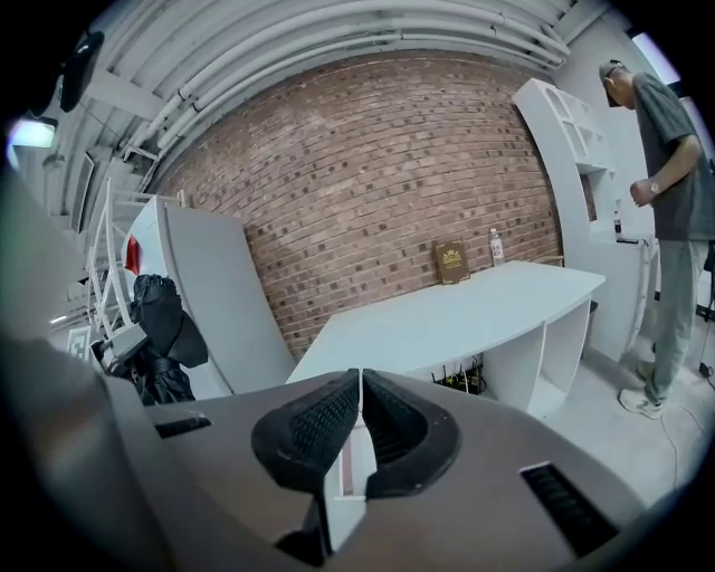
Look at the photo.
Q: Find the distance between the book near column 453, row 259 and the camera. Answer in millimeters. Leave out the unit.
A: 815
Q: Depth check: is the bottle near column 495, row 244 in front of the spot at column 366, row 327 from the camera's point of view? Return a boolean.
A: false
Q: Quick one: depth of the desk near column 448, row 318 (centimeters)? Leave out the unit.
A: 53.7
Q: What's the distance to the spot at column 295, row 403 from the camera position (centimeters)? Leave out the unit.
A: 6.2
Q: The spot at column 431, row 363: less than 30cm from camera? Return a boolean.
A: false
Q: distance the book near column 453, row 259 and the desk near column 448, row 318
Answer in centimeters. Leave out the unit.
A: 41.9
